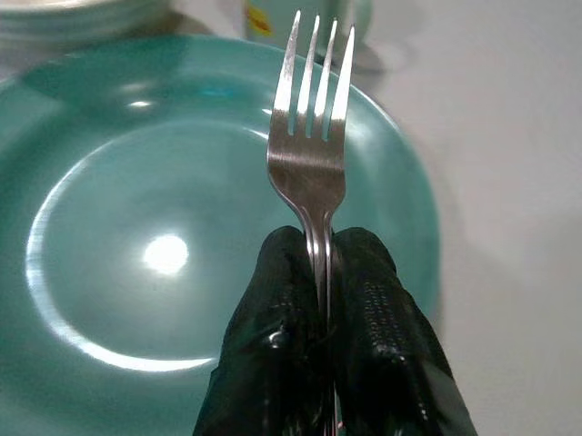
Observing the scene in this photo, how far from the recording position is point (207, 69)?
20.4cm

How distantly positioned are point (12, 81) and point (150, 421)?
0.172 metres

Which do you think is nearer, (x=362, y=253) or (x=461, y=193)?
(x=362, y=253)

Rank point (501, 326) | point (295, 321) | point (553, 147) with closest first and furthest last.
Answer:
point (295, 321)
point (501, 326)
point (553, 147)

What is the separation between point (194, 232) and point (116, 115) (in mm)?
82

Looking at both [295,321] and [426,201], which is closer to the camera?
[295,321]

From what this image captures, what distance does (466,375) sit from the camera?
150 millimetres

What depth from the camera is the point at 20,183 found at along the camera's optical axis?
17.5cm

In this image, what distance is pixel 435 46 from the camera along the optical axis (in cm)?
27.3

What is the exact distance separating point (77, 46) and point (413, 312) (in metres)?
0.207

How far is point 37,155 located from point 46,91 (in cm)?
3.4

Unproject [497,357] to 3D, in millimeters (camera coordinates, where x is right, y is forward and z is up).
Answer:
(87, 154, -60)

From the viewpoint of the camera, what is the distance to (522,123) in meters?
0.232

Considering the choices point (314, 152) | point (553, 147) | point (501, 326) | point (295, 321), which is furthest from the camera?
point (553, 147)

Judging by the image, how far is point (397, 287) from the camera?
70 millimetres

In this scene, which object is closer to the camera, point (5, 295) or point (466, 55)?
point (5, 295)

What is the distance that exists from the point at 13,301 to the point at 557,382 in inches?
8.90

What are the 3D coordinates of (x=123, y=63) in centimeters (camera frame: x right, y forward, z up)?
(-9.1, 19.7, 8.2)

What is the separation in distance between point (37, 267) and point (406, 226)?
6.54 inches

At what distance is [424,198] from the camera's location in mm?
181

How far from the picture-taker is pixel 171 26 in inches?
9.50

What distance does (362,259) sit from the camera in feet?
0.254

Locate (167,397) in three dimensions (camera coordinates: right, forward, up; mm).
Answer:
(-46, 135, -67)
